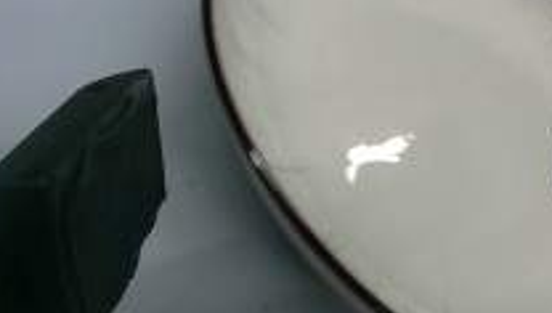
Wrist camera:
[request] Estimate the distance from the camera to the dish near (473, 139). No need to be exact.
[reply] Approx. 19 cm
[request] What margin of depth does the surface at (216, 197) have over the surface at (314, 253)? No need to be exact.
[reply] Approx. 3 cm
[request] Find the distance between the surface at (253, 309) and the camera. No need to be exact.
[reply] Approx. 13 cm
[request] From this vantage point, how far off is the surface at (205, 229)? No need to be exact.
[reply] Approx. 14 cm
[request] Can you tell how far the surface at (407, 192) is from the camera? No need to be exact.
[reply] Approx. 16 cm
